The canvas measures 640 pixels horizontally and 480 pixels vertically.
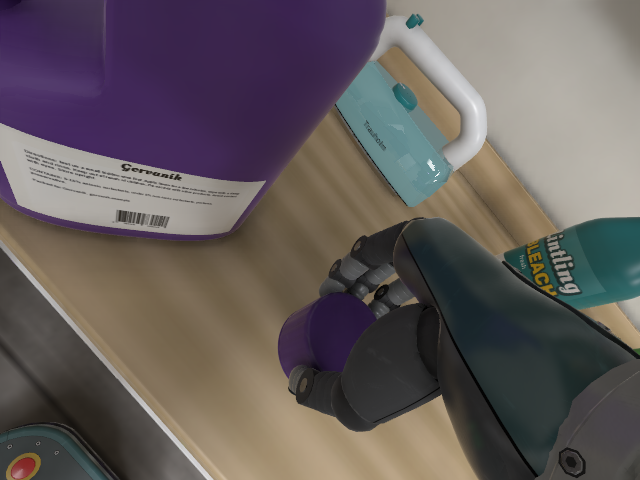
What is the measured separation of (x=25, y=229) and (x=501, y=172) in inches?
25.73

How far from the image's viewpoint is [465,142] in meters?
0.386

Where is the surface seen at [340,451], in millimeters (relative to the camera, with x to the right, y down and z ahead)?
(16, 170, 244)

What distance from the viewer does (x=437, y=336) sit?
0.290 feet

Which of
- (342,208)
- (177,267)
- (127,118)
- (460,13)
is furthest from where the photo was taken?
(460,13)

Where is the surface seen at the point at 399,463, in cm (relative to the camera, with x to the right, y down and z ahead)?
(7.0, 19.7, 26.8)

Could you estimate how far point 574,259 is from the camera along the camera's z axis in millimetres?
320

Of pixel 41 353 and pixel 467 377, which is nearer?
pixel 467 377

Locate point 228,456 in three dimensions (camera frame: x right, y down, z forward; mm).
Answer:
(-61, 144, 202)

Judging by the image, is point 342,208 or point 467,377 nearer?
point 467,377

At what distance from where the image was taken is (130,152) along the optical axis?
146 mm

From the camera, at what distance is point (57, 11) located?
0.124 m

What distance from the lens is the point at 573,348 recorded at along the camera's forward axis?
0.209ft

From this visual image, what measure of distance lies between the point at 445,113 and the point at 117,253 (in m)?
0.572

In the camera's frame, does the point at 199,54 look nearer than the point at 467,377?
No

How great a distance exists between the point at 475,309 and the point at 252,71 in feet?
0.373

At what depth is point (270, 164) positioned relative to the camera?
0.178 meters

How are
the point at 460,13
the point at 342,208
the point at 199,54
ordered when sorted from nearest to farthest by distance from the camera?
the point at 199,54 → the point at 342,208 → the point at 460,13

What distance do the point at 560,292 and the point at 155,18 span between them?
0.408 m

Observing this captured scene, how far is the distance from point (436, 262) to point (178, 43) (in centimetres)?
11.6

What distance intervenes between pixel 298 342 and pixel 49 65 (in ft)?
0.542

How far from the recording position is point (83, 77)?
116 mm

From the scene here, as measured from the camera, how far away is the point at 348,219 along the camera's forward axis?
0.365 metres
